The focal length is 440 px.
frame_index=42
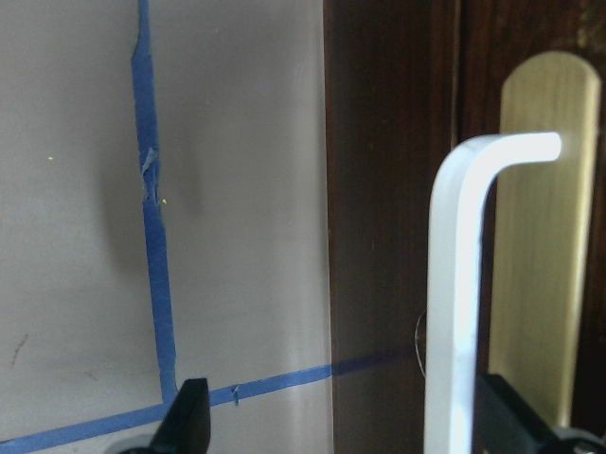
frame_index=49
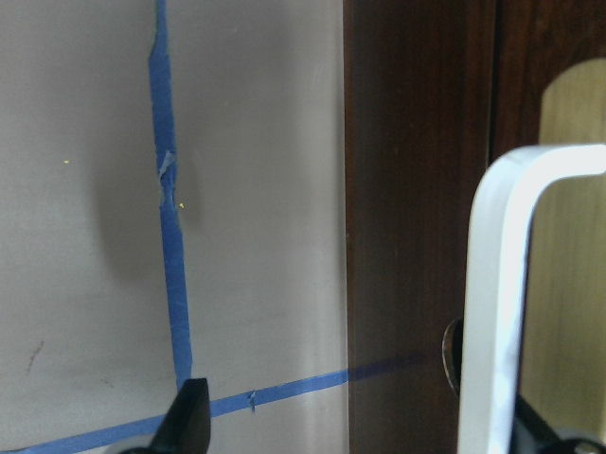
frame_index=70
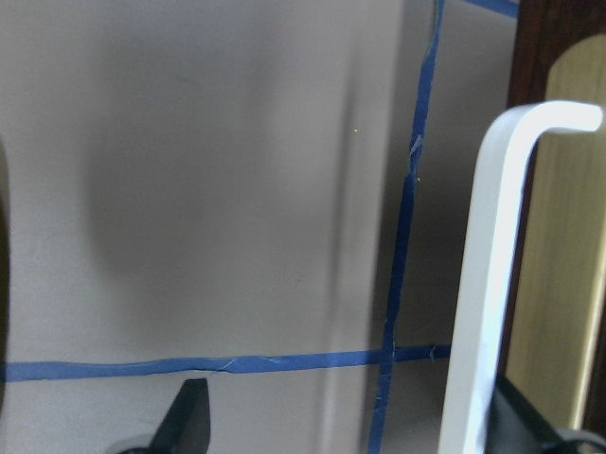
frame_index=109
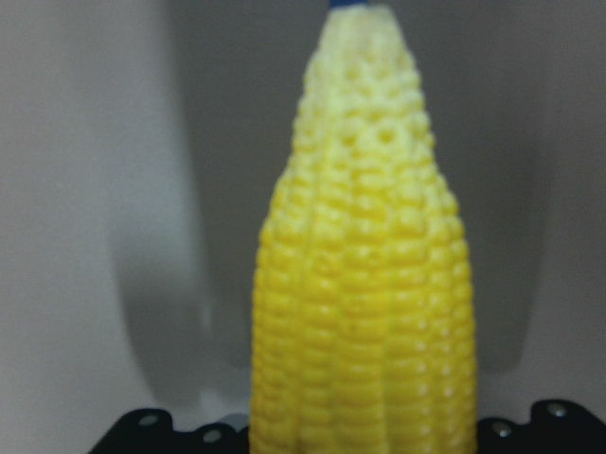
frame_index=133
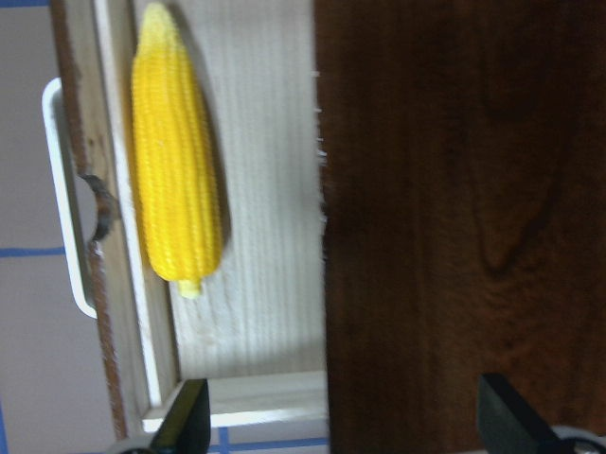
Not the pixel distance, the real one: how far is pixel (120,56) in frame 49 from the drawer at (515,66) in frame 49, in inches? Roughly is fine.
7 in.
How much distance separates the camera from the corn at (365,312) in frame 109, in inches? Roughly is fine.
4 in.
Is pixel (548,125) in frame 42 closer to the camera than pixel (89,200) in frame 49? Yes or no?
Yes.
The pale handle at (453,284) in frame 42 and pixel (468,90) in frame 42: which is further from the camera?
Pixel (468,90) in frame 42.
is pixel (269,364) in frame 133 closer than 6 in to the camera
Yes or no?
No.
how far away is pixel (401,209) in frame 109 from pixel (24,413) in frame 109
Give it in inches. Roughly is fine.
6 in.
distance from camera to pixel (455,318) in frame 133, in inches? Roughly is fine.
10 in.
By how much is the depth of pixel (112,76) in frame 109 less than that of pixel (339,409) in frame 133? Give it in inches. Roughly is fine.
5 in.
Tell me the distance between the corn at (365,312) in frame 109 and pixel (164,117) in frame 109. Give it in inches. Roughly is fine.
3 in.
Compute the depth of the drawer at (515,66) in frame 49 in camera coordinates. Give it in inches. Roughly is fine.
6 in.
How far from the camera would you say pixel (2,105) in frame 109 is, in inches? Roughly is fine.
5 in.
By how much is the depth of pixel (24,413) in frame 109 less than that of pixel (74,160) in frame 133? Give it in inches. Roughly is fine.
4 in.
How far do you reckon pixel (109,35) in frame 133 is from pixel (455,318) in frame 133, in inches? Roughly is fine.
11 in.
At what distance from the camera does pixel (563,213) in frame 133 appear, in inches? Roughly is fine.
10 in.
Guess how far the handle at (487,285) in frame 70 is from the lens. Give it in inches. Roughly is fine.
5 in.
